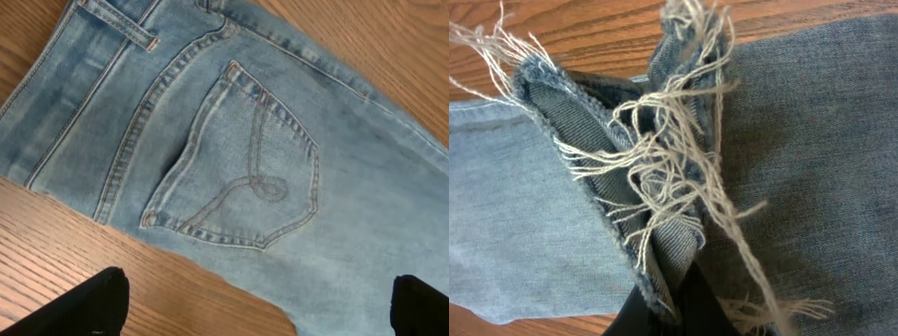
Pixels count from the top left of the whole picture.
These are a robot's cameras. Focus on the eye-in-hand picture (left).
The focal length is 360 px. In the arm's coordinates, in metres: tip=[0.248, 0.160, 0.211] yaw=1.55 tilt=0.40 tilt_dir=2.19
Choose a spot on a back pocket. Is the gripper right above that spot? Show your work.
Back pocket: at (238, 171)
Where the gripper would land: (180, 149)
Offset right in the image ≈ 0.047 m
Offset up in the image ≈ -0.022 m
Image right, in the arm's axes = (cos(yaw), sin(yaw)) = (cos(1.55), sin(1.55)) = (0.021, 1.000)
Image up, in the arm's axes = (-sin(yaw), cos(yaw)) = (-1.000, 0.021)
Move = offset right × image right + offset up × image up = 0.047 × (0.021, 1.000) + (-0.022) × (-1.000, 0.021) = (0.023, 0.047) m
Target = tip + move = (0.248, 0.160) + (0.023, 0.047) = (0.271, 0.207) m
Distance to move = √(0.023² + 0.047²) = 0.052 m
Lined up (within 0.02 m)? 0.052 ≥ 0.02, so no
